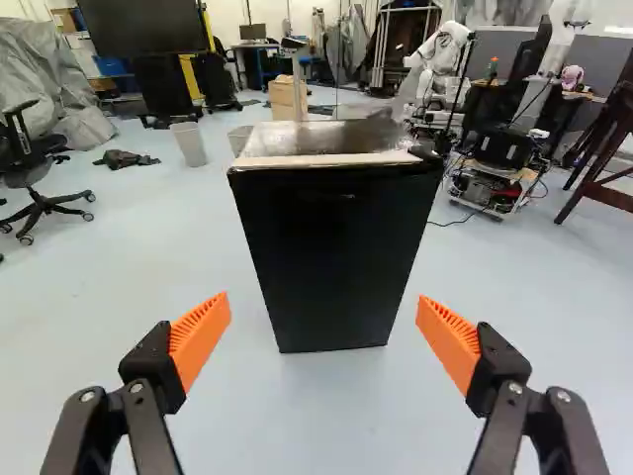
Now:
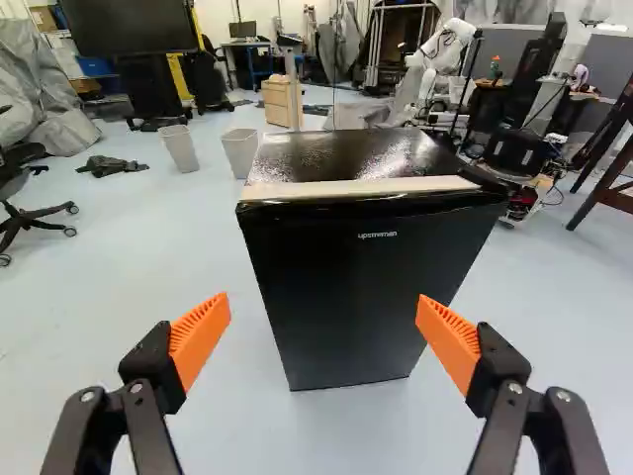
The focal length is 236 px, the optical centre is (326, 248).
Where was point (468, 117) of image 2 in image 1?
[463, 115]
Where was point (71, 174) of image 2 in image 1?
[89, 166]
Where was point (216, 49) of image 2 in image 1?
[226, 51]
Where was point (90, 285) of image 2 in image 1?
[105, 263]
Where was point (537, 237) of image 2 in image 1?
[524, 229]
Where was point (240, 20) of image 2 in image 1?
[250, 22]
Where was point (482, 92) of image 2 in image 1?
[480, 92]
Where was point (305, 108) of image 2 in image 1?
[310, 108]
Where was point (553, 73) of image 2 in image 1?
[539, 72]
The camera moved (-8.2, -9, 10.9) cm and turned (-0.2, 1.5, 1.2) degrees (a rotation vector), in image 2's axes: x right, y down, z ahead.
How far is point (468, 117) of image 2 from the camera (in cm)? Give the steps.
In image 1: (463, 115)
Lens distortion: small
With the camera's turn undone = (463, 115) rotated by (0.2, -1.5, -1.2) degrees = (452, 113)
Parallax in x = 452 - 468 = -16 px
Pixels from centre = 452 - 326 = 126 px
Depth = (focal length * move right - pixels from centre * move ahead) / parallax = (236 * (-8.2) - 126 * 10.9) / (-16) = (-1935.2 - 1373.4) / (-16) = -3308.6 / (-16) = 206.8 cm
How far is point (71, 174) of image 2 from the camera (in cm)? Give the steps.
In image 1: (89, 166)
Lens distortion: too large to triangulate
Depth by eye ≈ 241.1 cm
